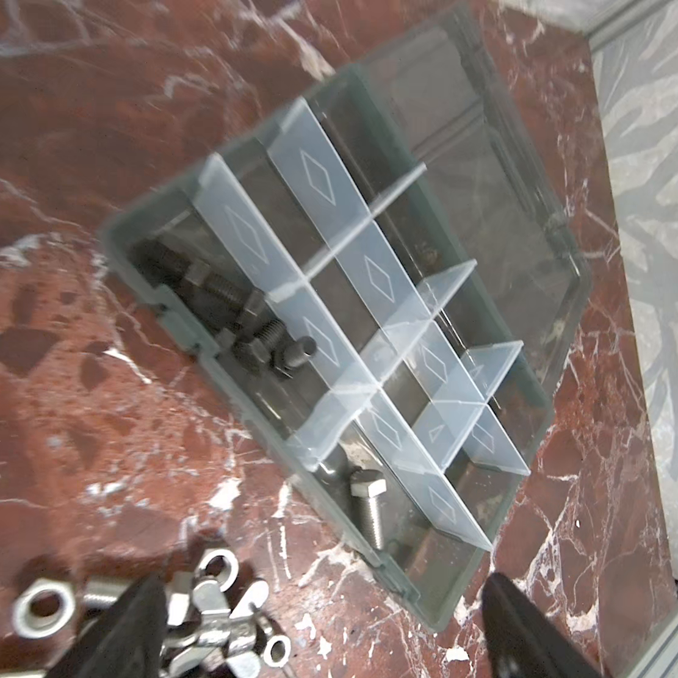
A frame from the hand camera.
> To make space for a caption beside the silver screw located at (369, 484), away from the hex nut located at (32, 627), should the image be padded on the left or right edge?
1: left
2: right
2
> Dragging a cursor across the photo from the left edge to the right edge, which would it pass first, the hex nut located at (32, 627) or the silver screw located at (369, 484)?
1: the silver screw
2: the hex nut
2
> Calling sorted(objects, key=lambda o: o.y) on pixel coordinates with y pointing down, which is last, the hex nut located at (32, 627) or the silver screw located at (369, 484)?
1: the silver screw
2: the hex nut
2
